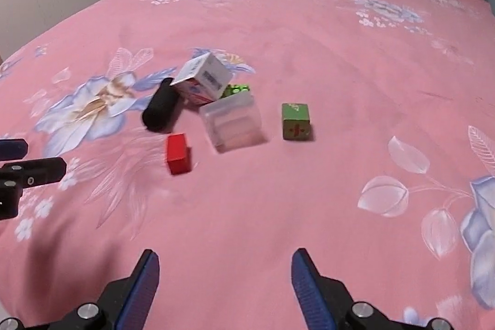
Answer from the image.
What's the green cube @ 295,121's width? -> 3.1 centimeters
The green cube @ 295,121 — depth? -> 28.9 centimeters
